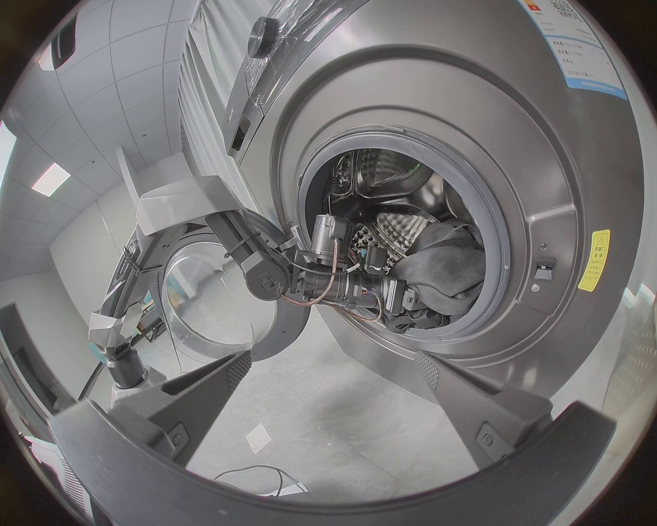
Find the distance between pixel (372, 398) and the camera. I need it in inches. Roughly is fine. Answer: Maybe 18in.
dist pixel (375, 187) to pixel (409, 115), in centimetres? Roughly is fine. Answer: Best guess: 40cm.
